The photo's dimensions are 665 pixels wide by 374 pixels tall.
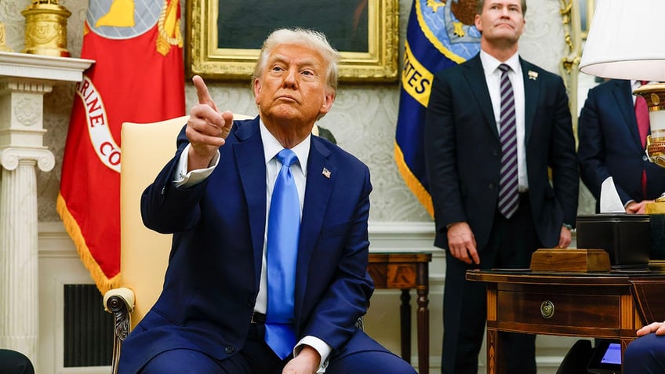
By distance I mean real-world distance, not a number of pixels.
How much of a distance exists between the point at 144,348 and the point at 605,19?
6.44ft

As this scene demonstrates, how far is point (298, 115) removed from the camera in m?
2.55

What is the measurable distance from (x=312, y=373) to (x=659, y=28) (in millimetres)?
1749

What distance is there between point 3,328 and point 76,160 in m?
0.92

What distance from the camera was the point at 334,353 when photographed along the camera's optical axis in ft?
7.93

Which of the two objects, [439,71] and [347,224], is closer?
[347,224]

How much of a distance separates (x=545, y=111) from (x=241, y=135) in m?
2.16

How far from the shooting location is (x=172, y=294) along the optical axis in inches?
95.9

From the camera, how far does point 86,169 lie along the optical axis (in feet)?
15.0

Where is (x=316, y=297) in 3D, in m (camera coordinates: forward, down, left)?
(2.50, 0.31, 0.05)

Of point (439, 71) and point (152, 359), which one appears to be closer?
point (152, 359)

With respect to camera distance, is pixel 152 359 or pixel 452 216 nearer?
pixel 152 359

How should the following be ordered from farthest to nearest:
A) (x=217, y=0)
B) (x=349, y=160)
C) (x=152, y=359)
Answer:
(x=217, y=0)
(x=349, y=160)
(x=152, y=359)

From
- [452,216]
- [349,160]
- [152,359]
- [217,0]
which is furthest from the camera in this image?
[217,0]

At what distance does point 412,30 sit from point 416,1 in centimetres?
16

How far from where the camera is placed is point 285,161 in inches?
101

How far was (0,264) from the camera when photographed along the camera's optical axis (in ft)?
14.4

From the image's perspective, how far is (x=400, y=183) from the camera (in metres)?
5.13

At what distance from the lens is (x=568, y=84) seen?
5133 mm

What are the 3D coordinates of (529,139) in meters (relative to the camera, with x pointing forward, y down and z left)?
(4.22, -0.23, -0.94)

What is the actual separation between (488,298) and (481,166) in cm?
134

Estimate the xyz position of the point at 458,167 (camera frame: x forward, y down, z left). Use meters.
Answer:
(4.25, -0.09, -0.60)

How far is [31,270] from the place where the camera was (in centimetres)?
433
